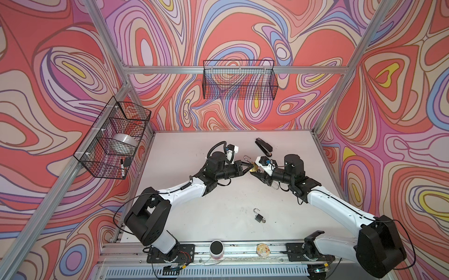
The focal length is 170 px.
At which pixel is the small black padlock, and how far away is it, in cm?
(259, 217), 83.9 cm
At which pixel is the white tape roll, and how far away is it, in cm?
(124, 143), 70.7 cm
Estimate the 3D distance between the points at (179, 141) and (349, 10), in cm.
118.9
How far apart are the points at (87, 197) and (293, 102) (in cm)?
120.0
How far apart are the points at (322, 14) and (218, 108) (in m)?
0.701
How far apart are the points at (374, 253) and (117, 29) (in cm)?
122.1
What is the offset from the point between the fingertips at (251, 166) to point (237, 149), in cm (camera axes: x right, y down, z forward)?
-6.6, -7.9, -2.0
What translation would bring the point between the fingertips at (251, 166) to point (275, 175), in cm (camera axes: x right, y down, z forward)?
8.6, 3.0, -8.9
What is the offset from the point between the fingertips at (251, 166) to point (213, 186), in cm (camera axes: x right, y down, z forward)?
-16.6, 6.4, -13.6
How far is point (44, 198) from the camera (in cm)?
51.9
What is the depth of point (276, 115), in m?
1.190
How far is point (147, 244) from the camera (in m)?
0.450
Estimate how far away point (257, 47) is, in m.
0.879
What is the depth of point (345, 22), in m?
0.791
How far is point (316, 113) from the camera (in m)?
1.194
